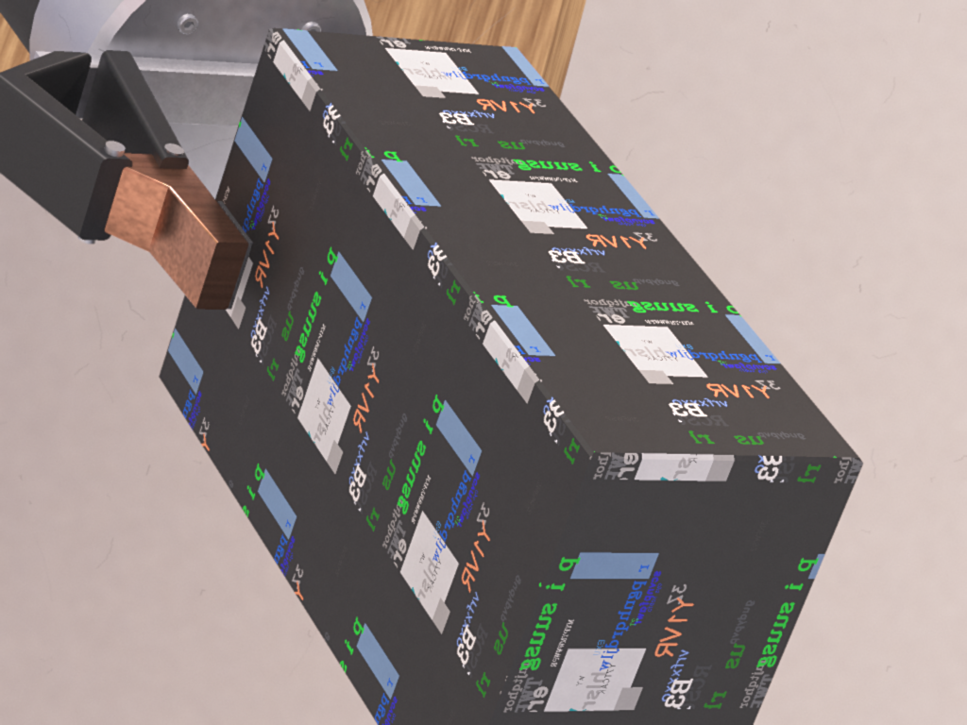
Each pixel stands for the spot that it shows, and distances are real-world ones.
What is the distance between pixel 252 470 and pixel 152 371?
4.010 ft

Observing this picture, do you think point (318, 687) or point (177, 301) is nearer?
point (318, 687)

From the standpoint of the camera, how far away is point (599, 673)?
0.806m

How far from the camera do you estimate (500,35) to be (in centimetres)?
122.7

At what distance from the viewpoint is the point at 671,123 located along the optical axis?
2166mm

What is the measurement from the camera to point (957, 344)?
6.727 feet

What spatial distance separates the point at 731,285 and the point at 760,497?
130.0 cm

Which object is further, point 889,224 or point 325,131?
point 889,224

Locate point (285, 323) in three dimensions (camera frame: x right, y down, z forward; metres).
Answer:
(-0.044, -0.009, 0.882)

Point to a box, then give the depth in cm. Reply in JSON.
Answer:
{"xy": [497, 403], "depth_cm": 80.1}

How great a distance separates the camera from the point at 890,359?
2.050m

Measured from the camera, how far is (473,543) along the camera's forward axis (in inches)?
31.81

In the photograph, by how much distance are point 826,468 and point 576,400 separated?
2.13 inches

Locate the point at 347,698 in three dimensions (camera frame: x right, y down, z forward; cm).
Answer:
(-6.8, 16.6, 196.8)

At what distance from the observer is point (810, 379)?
204.9 cm

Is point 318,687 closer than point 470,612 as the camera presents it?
No

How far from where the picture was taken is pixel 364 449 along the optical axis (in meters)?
0.849
